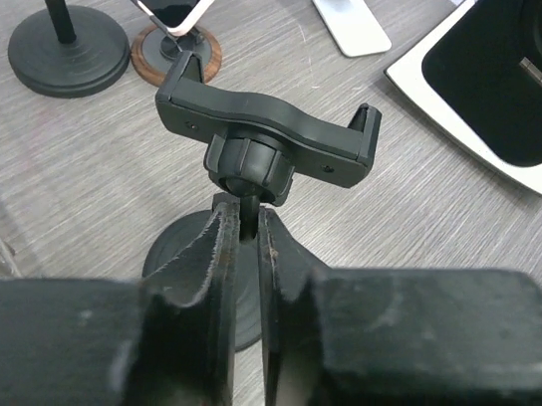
How much jaw opening does the black phone stand at (67, 52) require? Report lengths in centimeters. No need to be exact. Leave out the unit.
Answer:
11
What's the z-distance of the black phone stand at (67, 52) from the camera? Report lengths in centimeters. No need to be exact. Leave out the unit.
Answer:
37
